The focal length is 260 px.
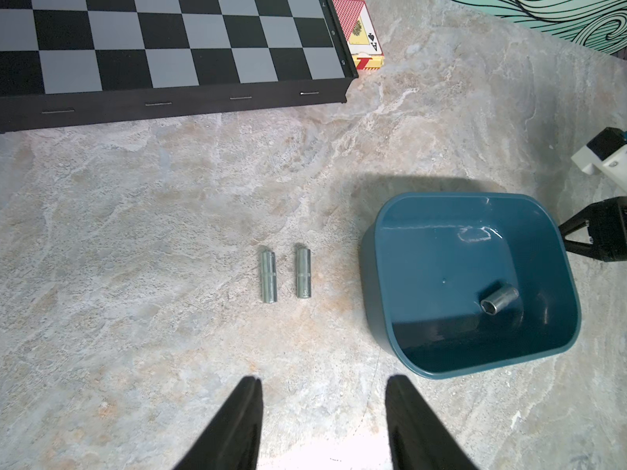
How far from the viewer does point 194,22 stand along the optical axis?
0.282 meters

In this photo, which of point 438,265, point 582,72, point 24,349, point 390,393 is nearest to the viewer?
point 390,393

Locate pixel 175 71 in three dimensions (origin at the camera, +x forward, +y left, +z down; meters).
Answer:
(0.263, 0.132, -0.148)

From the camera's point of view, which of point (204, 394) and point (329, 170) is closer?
point (204, 394)

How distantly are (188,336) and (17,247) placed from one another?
0.511 feet

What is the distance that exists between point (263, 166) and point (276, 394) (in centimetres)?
22.1

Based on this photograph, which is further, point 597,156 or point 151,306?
point 597,156

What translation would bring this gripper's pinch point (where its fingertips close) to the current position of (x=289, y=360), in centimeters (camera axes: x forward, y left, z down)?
(16.3, 2.8, 6.3)

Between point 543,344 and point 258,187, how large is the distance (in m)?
0.345

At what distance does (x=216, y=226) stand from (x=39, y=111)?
17.0 cm

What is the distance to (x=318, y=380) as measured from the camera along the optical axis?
0.852 ft

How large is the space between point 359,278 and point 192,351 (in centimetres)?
17.7

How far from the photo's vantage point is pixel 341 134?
1.110 ft

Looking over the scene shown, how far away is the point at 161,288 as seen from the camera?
249mm

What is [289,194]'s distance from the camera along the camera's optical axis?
0.301m

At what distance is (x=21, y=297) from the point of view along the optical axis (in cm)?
22.4

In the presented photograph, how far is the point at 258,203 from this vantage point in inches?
11.43

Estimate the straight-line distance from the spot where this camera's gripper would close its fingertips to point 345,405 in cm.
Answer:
19.9

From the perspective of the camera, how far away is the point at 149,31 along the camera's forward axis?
10.51 inches

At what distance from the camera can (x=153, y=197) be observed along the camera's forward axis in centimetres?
26.7

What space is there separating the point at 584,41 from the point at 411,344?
0.745 meters

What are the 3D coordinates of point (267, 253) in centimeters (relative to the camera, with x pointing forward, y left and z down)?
(26.6, 4.5, 1.8)

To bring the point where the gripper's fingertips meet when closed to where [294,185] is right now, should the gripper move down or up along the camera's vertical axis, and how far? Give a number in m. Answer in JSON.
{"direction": "up", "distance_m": 0.105}

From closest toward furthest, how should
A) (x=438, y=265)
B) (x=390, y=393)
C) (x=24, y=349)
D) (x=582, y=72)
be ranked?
(x=390, y=393) < (x=24, y=349) < (x=438, y=265) < (x=582, y=72)

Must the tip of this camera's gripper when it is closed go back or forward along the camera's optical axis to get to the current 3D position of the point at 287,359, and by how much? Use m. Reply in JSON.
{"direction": "forward", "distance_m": 0.163}

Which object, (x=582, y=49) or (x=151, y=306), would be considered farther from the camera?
(x=582, y=49)

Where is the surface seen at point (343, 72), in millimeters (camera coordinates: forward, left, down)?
(315, -36, -181)
